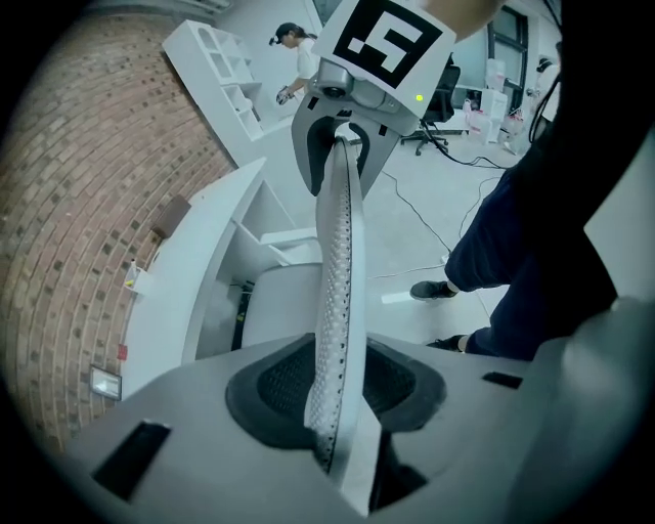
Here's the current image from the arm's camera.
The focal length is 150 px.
- the spot at pixel x=447, y=229 z-depth: 0.937 m
- the spot at pixel x=295, y=221 distance from viewpoint: 1.407 m
- estimated depth of the spot at pixel x=258, y=133: 1.030 m
